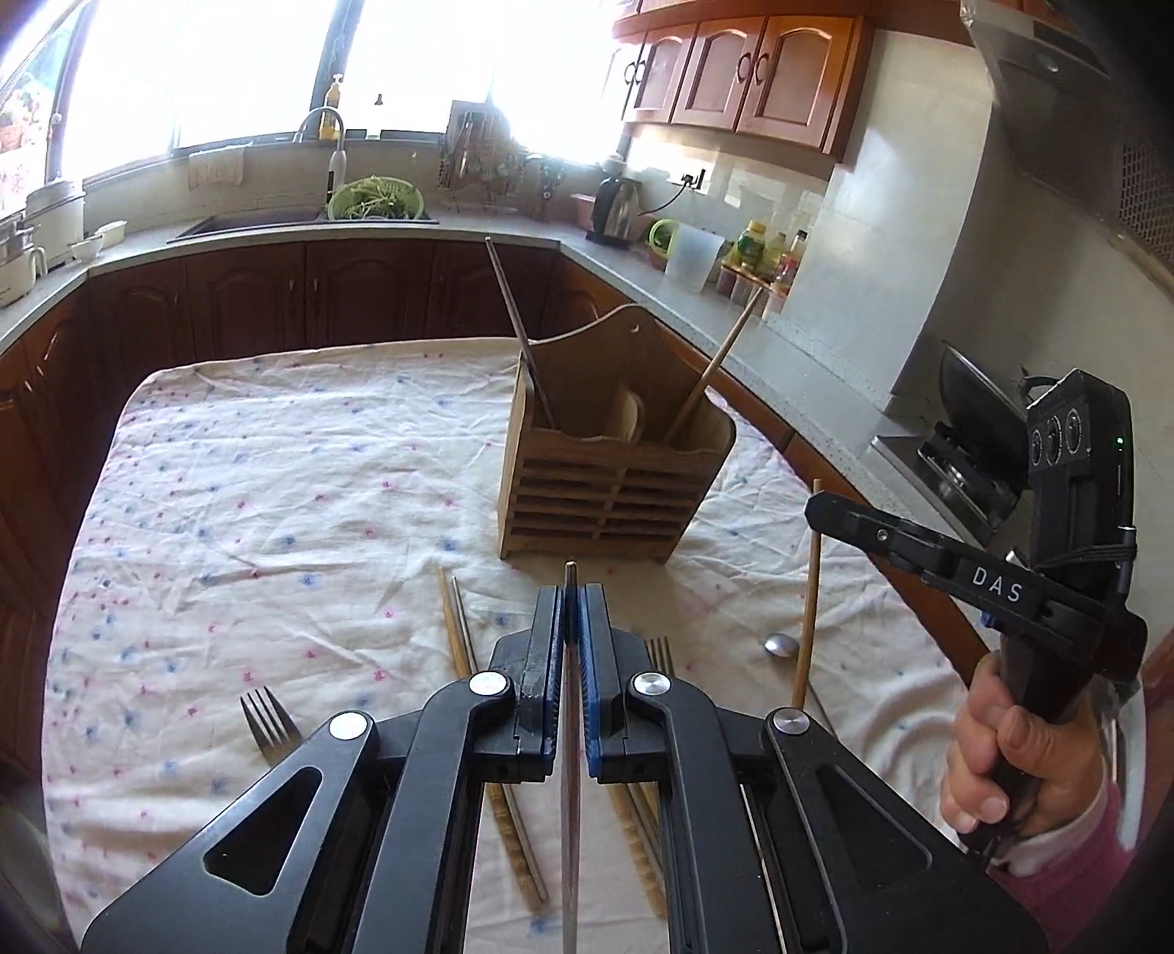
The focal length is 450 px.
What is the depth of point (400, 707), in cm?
23.0
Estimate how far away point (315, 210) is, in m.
1.141
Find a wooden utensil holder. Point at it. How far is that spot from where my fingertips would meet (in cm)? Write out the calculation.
Where the fingertips would meet: pixel (563, 599), depth ≈ 13.1 cm
Wooden utensil holder: pixel (580, 492), depth ≈ 30.7 cm
Ahead = object depth − fingertip depth = 30.7 − 13.1 = 17.6 cm
Right of the fingertips ≈ 1.1 cm
Down from the fingertips ≈ -2.8 cm
Distance = √(ahead² + right² + down²) = √(17.6² + 1.1² + (-2.8)²) = 17.9 cm
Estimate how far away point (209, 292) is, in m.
0.848
